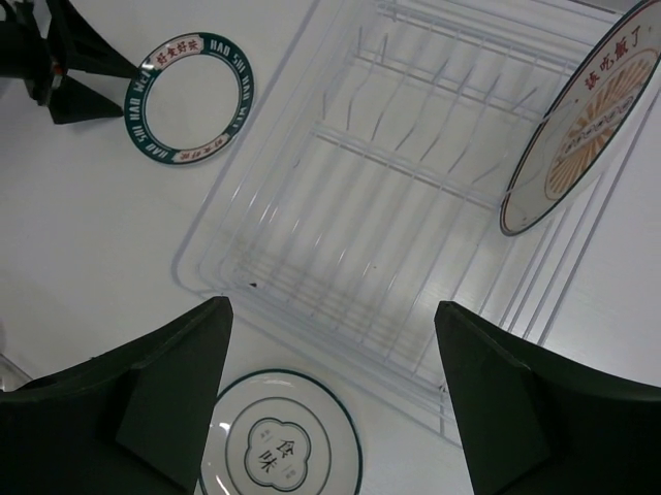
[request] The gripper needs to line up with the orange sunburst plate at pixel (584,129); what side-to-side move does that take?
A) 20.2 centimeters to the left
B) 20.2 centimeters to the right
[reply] B
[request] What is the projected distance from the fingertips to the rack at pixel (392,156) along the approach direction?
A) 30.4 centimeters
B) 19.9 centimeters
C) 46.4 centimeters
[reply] A
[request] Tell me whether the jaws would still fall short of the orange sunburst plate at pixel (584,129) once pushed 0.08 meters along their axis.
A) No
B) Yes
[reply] B
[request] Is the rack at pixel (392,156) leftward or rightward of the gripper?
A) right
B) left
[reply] A
